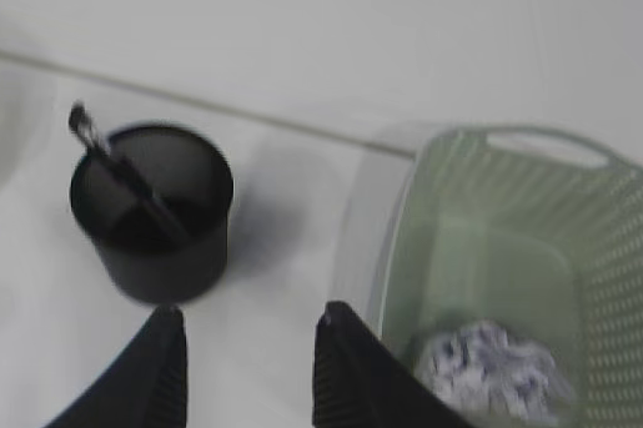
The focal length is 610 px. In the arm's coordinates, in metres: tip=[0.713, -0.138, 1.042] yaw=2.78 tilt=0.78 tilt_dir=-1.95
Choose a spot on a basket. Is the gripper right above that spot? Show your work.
Basket: pixel (501, 255)
Going straight down, the gripper lands at: (229, 389)
Error right in the image ≈ 0.181 m
Error up in the image ≈ 0.086 m
Image right, in the arm's axes = (cos(yaw), sin(yaw)) = (cos(2.78), sin(2.78)) = (-0.935, 0.354)
Image up, in the arm's axes = (-sin(yaw), cos(yaw)) = (-0.354, -0.935)
Move = error right × image right + error up × image up = 0.181 × (-0.935, 0.354) + 0.086 × (-0.354, -0.935) = (-0.200, -0.016) m
Goal = tip + move = (0.713, -0.138) + (-0.200, -0.016) = (0.513, -0.154) m
Distance to move = √((-0.200)² + (-0.016)²) = 0.201 m
Lined up (within 0.02 m)? 0.201 ≥ 0.02, so no
